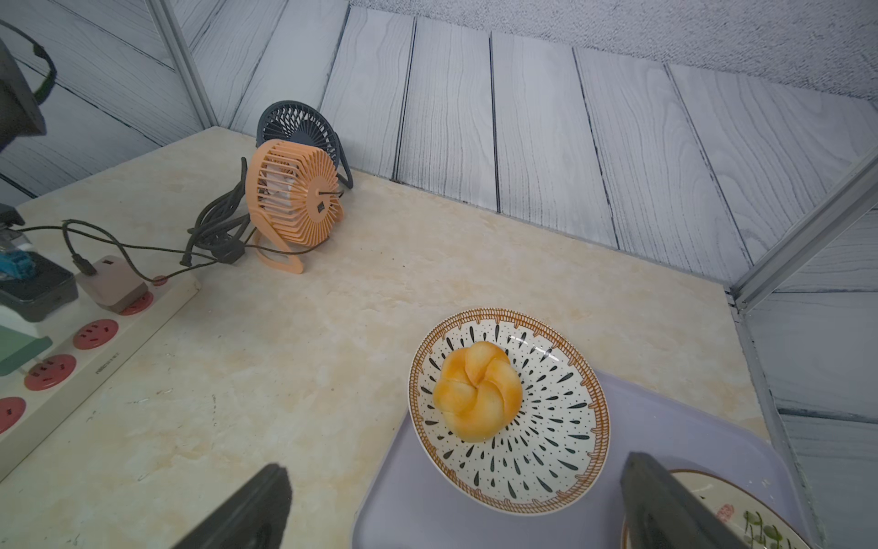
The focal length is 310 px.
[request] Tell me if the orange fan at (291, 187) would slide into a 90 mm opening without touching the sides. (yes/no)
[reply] No
